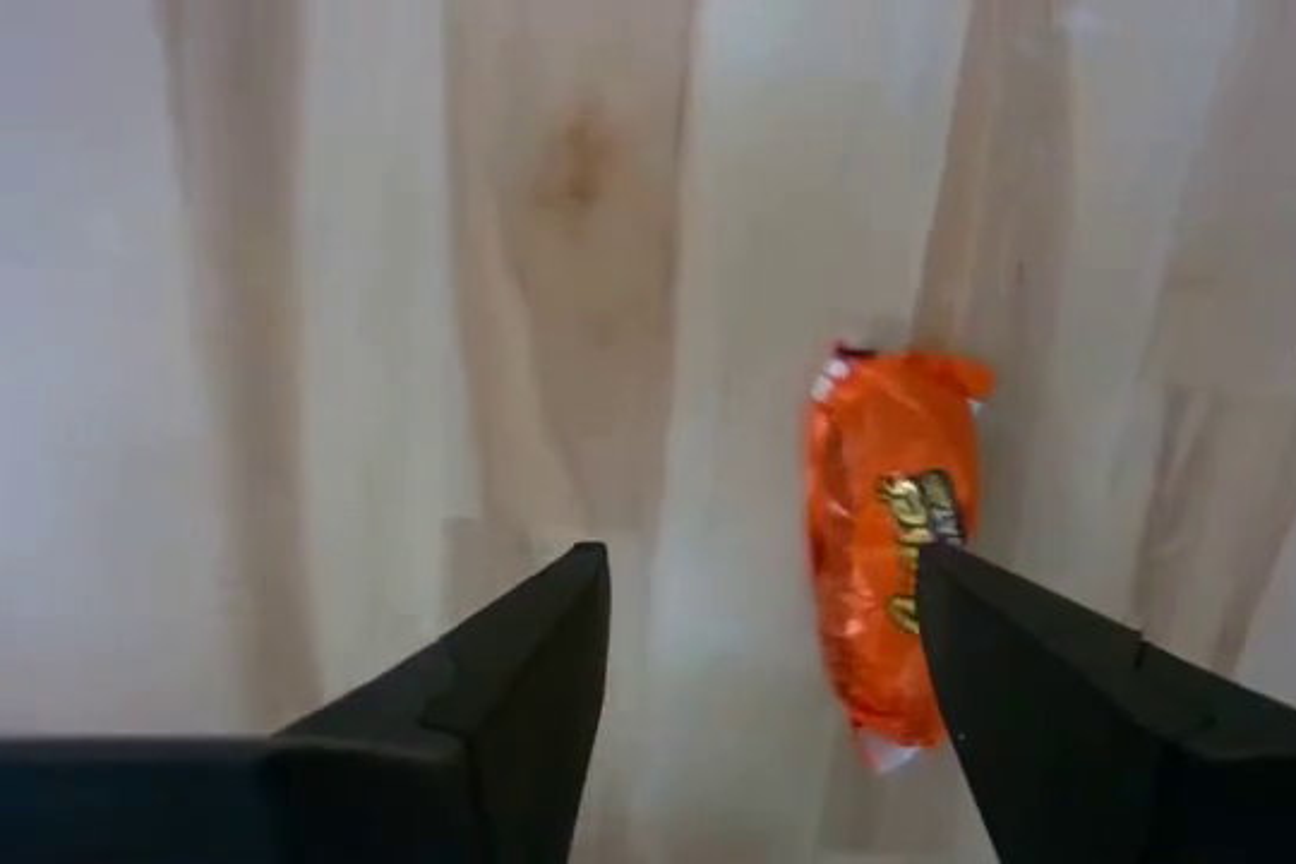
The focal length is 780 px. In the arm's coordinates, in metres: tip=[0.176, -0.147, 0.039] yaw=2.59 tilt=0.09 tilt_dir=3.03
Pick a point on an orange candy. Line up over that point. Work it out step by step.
Orange candy: at (889, 423)
Going straight down, the gripper lands at: (728, 464)
Gap right in the picture ≈ 0.027 m
Gap up in the picture ≈ 0.011 m
Picture right, in the arm's axes = (cos(yaw), sin(yaw)) = (cos(2.59), sin(2.59)) = (-0.852, 0.524)
Picture up, in the arm's axes = (-sin(yaw), cos(yaw)) = (-0.524, -0.852)
Move = gap right × picture right + gap up × picture up = 0.027 × (-0.852, 0.524) + 0.011 × (-0.524, -0.852) = (-0.029, 0.005) m
Target = tip + move = (0.176, -0.147) + (-0.029, 0.005) = (0.147, -0.142) m
Distance to move = √((-0.029)² + 0.005²) = 0.029 m
Lined up before moving (within 0.02 m)? 0.029 ≥ 0.02, so no
